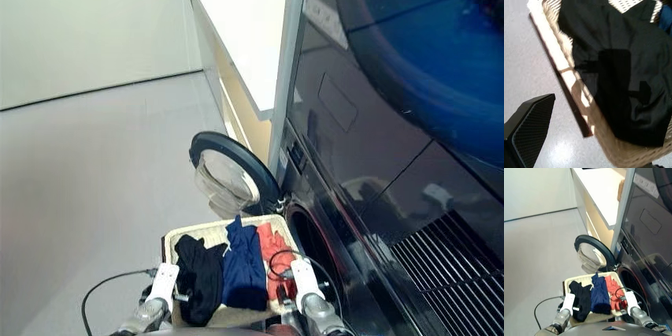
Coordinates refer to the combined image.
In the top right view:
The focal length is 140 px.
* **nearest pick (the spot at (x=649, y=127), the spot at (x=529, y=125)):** The spot at (x=529, y=125).
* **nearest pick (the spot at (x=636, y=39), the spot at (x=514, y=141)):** The spot at (x=514, y=141).
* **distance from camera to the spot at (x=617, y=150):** 21.1 centimetres.
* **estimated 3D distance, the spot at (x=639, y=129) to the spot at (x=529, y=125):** 18.9 centimetres.
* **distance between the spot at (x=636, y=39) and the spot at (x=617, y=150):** 17.9 centimetres.
